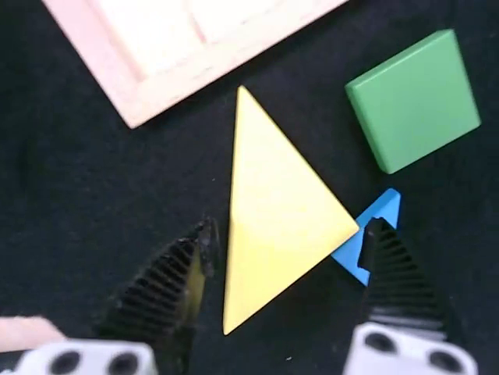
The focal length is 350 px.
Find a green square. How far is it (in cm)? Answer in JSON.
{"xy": [413, 97], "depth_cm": 12.1}
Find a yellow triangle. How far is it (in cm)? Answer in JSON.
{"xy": [273, 215], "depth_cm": 13.3}
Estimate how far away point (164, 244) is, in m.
0.135
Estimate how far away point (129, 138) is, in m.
0.121
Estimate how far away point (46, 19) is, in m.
0.107
